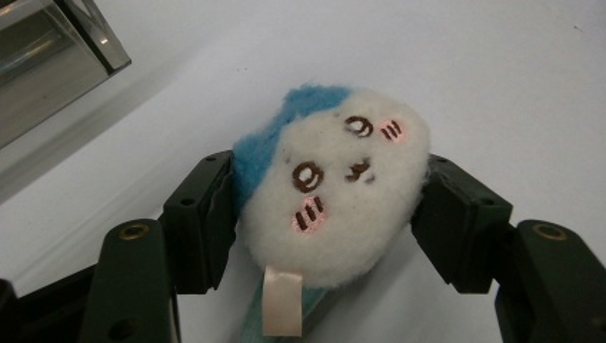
Which one is closer to the lens, the surface at column 172, row 62 or the surface at column 40, row 217, in this image?
The surface at column 40, row 217
Say whether the surface at column 62, row 152 sits closer to the lens than the surface at column 175, row 226 does.
Nope
What is the depth value of the surface at column 12, row 176? Round it. Say it as you would aloud.
Eleven centimetres
camera to the surface at column 250, row 66 distance pls
Round it. Say it as you would aloud.
Fourteen centimetres
The surface at column 172, row 62 is how far from the surface at column 250, row 66? Round it. Say it as you would aloud.
Three centimetres
Tell me the distance between the camera and the surface at column 219, row 100. Round it. Say it as you would aloud.
Thirteen centimetres
